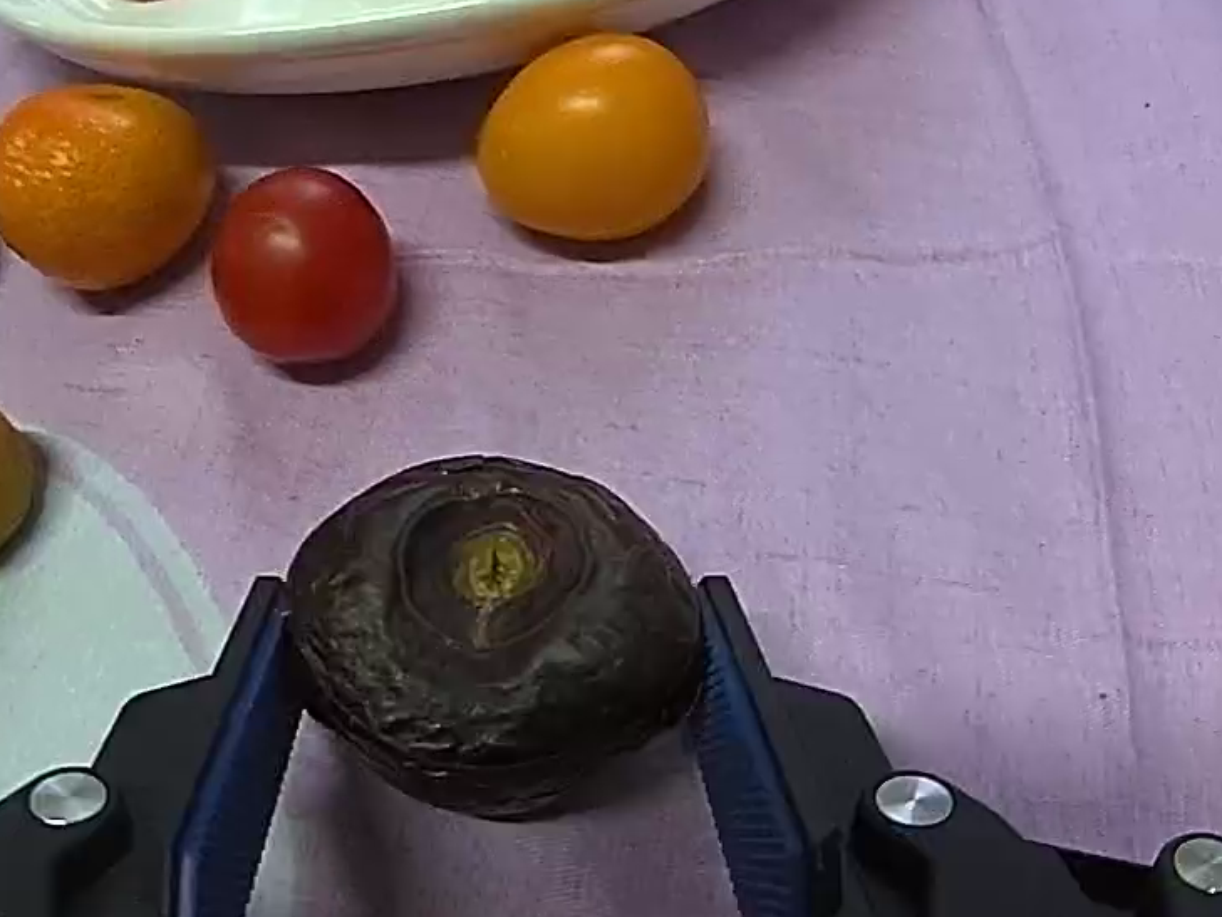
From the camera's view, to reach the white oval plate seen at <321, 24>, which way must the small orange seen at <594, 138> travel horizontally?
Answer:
left
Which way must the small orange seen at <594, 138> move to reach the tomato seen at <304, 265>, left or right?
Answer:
left
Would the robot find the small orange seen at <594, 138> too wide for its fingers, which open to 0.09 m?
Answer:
nope
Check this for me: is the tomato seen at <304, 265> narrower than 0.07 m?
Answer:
yep
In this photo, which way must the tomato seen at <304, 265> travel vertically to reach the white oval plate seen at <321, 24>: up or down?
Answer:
up
